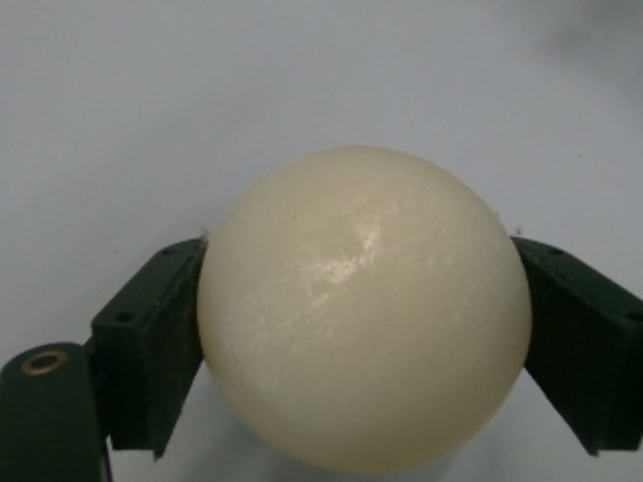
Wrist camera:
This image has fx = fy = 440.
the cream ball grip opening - 6.1 cm
